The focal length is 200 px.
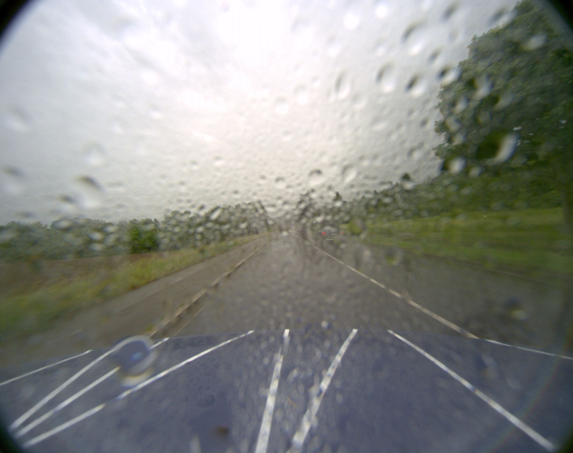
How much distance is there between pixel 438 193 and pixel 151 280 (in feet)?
271

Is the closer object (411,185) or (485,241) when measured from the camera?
(485,241)

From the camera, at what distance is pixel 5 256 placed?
69.2 meters

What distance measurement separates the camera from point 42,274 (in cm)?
3440

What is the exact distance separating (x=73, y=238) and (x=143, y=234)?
23.2 metres

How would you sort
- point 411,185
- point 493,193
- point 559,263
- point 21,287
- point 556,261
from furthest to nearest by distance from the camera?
1. point 411,185
2. point 493,193
3. point 21,287
4. point 556,261
5. point 559,263

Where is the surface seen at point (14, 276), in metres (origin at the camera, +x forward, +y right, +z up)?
(35.60, -48.42, -8.38)

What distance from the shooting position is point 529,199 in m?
43.7

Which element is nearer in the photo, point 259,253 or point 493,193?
point 259,253

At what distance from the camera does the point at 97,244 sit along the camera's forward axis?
69.2 meters

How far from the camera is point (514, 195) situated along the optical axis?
159 feet

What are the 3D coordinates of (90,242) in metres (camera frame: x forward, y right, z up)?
(69.99, -68.47, -4.88)

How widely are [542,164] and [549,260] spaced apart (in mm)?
7259

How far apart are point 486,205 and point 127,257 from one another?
98.6m

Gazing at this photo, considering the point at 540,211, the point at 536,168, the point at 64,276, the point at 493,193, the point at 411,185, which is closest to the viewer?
the point at 536,168

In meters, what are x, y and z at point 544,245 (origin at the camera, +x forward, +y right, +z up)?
(8.81, 11.26, -0.74)

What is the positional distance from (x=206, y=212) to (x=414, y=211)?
69438 millimetres

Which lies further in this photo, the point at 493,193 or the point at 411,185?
the point at 411,185

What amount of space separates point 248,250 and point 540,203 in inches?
2538

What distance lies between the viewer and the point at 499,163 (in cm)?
1072

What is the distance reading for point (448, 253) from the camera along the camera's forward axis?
8.93 meters

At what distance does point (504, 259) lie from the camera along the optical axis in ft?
23.3

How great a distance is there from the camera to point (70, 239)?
7400 cm
